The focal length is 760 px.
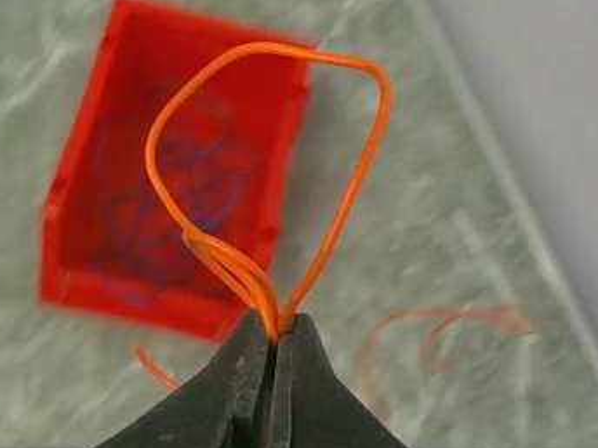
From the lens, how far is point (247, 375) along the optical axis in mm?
105

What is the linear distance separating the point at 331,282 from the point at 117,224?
140 millimetres

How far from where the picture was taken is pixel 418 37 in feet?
1.828

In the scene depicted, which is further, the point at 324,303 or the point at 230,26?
the point at 324,303

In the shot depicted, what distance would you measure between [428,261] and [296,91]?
0.150 meters

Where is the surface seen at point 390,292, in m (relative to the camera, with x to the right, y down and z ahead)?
(0.060, 0.045, 0.495)

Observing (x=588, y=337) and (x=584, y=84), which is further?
(x=588, y=337)

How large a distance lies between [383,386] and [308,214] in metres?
0.121

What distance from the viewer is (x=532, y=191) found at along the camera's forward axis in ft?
1.775

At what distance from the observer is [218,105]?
0.506 m

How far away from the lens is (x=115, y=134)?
0.481m

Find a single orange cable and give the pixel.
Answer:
(285, 148)

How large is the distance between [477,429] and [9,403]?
285mm

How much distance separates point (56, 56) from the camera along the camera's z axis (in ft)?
1.653

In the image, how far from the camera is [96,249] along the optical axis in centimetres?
46.4

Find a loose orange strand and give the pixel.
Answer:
(433, 336)

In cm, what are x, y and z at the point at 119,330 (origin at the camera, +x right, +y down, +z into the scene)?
(-10.9, 6.5, 45.8)

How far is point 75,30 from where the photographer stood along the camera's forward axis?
20.15 inches

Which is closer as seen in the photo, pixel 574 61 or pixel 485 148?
pixel 574 61
